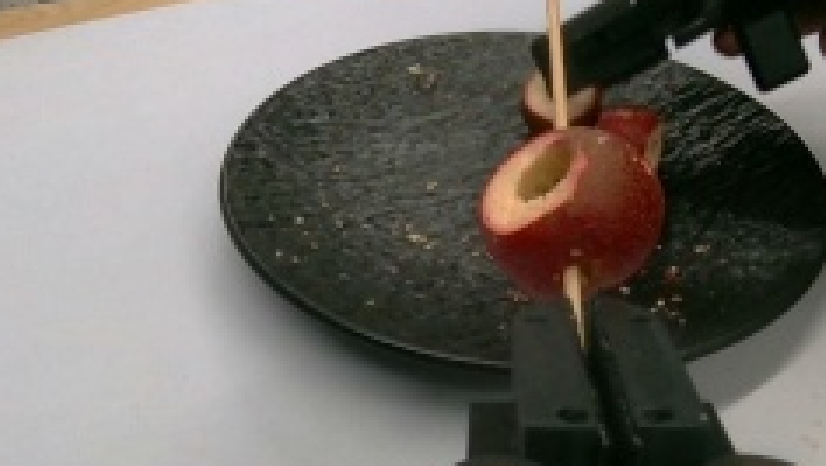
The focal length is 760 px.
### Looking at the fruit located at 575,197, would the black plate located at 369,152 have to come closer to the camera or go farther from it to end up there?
closer

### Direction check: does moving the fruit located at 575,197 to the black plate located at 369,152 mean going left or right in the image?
left

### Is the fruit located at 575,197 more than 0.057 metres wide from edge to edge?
nope

